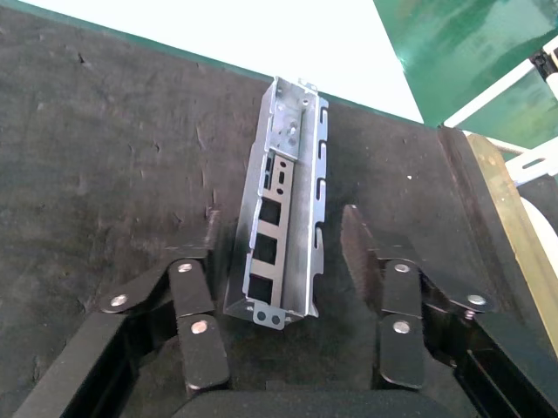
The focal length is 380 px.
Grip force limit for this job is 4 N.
In terms of depth, which comes first from the camera: pixel (391, 133) or pixel (82, 237)?
It's pixel (82, 237).

Do you think pixel (407, 360) or the point located at (23, 174) is closer to the camera?
Should be pixel (407, 360).

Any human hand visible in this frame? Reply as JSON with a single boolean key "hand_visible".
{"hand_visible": false}

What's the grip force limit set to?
The grip force limit is 4 N.

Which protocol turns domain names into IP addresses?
DNS

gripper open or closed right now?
Open

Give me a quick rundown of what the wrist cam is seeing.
A long silver sheet-metal part with rectangular cutouts and a row of tabs along one edge lies on a worn dark surface. Two black gripper fingers reach in from the bottom, one on either side of it. Behind it there's a bright white area and a glossy green surface.

